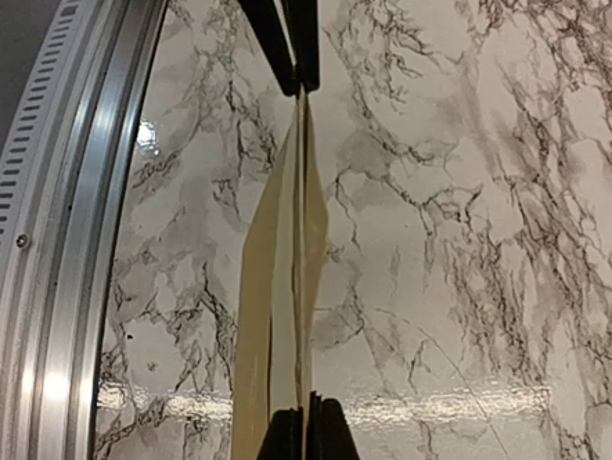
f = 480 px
> Could you estimate how far the surface at x=36, y=72 is from the camera? Give it in cm. Roughly is fine.
~38 centimeters.
> What distance separates the surface at x=139, y=56 from the surface at x=36, y=72? Give it in cm. Roughly is fine.
~11 centimeters.
> Which is the far one, the surface at x=603, y=147 or the surface at x=447, y=448?
The surface at x=603, y=147.
> Okay, the surface at x=47, y=126 versus the surface at x=96, y=370: which one's closer to the camera?
The surface at x=96, y=370.
> How far is the surface at x=139, y=56 from where the picture was taken? Give it in cm. Roughly is fine.
~38 centimeters.
> what is distance of the surface at x=93, y=122 to the camera
Give it in cm. Roughly is fine.
~36 centimeters.
